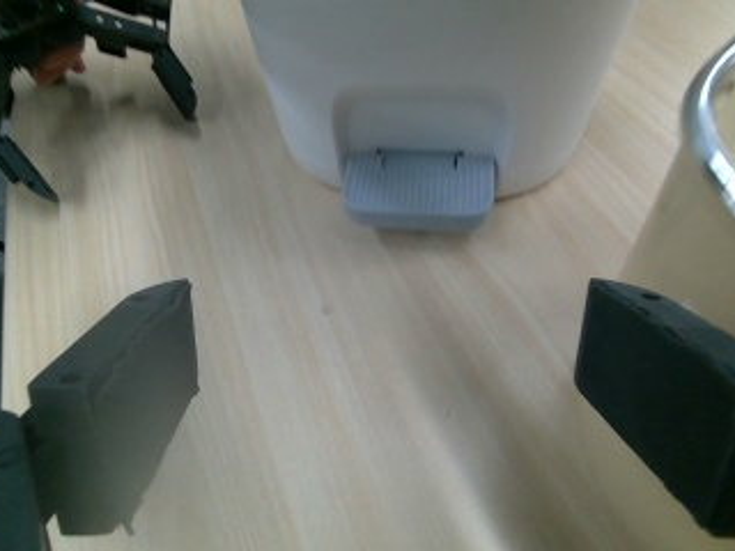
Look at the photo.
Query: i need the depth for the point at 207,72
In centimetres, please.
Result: 34.1 centimetres or so.
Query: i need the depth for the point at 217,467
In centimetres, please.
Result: 19.3 centimetres or so.
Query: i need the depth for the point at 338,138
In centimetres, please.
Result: 23.2 centimetres or so.
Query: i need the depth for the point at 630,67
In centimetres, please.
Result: 30.9 centimetres or so.
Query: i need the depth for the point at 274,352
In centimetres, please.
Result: 21.8 centimetres or so.
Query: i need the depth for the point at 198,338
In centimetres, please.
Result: 22.5 centimetres or so.
